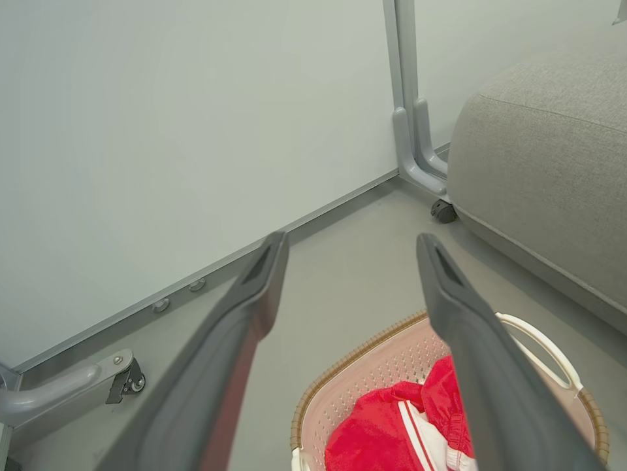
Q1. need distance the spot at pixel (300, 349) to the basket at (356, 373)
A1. 20.4 cm

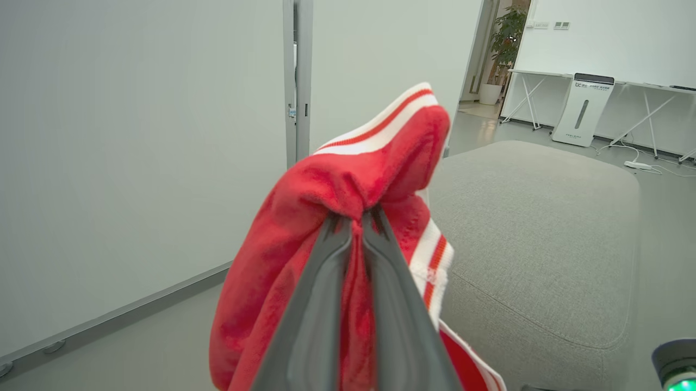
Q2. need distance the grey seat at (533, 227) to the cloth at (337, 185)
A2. 53.2 cm

